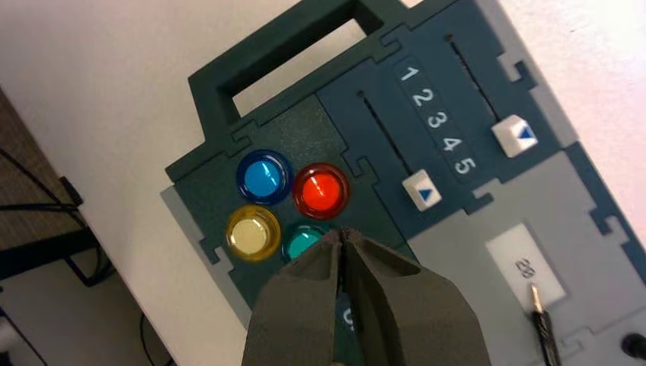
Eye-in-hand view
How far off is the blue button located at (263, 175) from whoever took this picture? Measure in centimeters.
17.8cm
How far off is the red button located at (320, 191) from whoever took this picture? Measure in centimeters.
17.7cm
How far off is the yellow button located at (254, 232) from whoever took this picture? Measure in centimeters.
18.1cm
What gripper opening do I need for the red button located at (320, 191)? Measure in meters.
0.031m
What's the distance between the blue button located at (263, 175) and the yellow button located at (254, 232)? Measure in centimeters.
3.3cm
